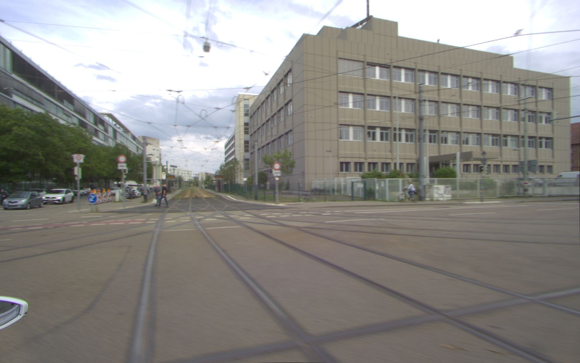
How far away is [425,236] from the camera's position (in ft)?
28.0

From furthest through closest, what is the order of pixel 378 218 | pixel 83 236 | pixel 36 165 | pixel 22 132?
pixel 36 165 > pixel 22 132 > pixel 378 218 > pixel 83 236

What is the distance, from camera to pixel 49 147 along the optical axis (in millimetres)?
34574

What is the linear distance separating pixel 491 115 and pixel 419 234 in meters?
56.0

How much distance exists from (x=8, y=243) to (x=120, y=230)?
291 cm

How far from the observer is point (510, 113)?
54.5 meters

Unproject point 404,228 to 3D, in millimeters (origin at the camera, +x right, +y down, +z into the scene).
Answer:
(3949, 1366, 10237)

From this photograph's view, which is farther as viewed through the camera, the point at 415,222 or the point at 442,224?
the point at 415,222

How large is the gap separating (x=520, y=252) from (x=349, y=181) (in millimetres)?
25812

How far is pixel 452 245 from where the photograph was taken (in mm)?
7134

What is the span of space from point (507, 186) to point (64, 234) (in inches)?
1487

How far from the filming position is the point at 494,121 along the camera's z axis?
174 ft

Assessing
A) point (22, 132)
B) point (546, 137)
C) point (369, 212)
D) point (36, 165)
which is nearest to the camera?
point (369, 212)

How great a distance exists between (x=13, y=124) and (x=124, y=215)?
26.9 meters

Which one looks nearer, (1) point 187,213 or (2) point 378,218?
(2) point 378,218

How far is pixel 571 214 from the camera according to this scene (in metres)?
13.6

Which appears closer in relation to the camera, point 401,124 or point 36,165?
point 36,165

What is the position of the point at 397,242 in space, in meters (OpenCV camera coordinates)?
(2.74, 1.36, 7.59)

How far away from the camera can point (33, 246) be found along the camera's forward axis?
7.56 metres

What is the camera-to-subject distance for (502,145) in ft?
175

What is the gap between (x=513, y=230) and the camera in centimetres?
940

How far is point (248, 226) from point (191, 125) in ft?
38.9

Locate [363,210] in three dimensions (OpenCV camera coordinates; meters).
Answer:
(4.33, 1.35, 17.47)
